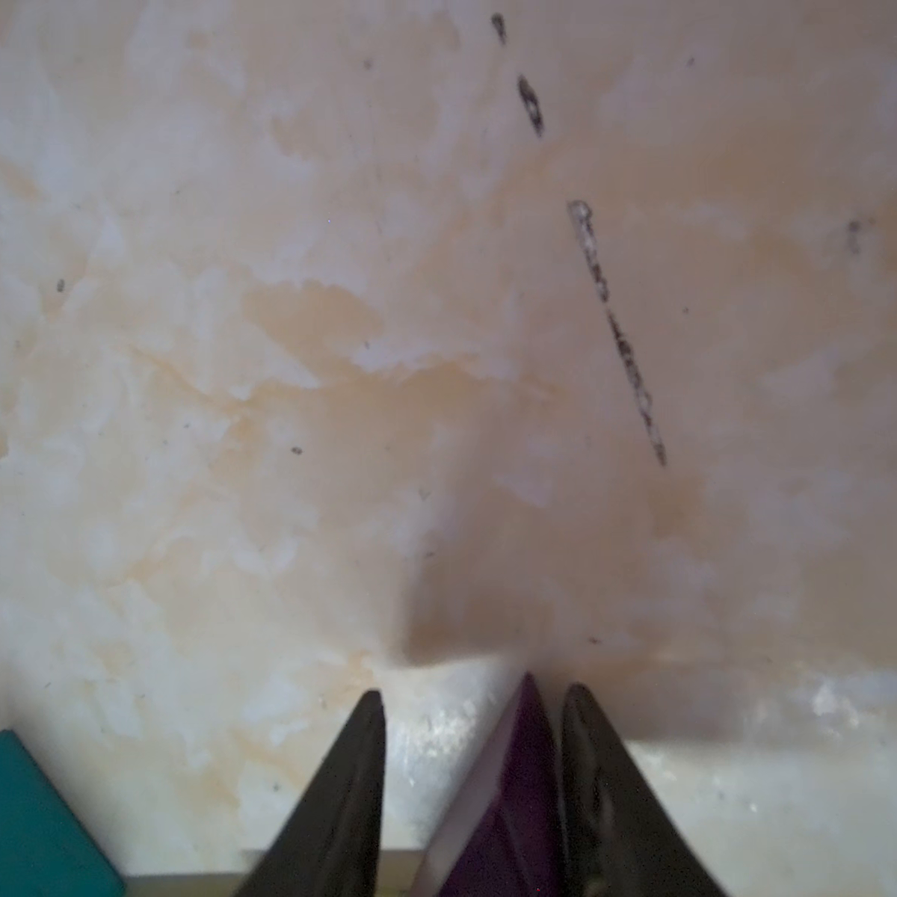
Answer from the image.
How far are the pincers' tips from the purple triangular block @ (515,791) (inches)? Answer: 0.7
